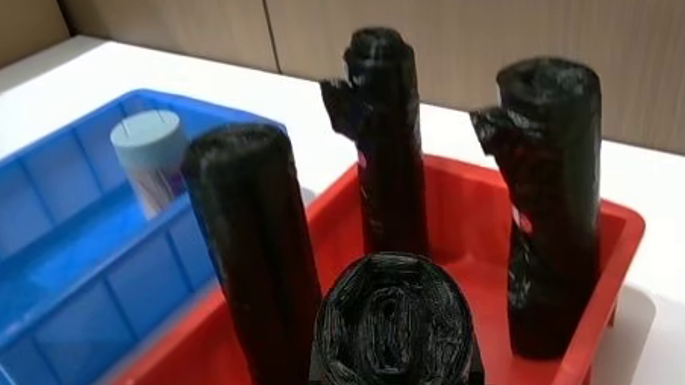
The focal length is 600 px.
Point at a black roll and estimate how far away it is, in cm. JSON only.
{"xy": [237, 167], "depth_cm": 23.2}
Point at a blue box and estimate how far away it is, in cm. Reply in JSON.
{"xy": [38, 273], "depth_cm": 43.1}
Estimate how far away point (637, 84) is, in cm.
47.5
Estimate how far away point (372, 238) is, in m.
0.380
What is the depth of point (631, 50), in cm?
46.3
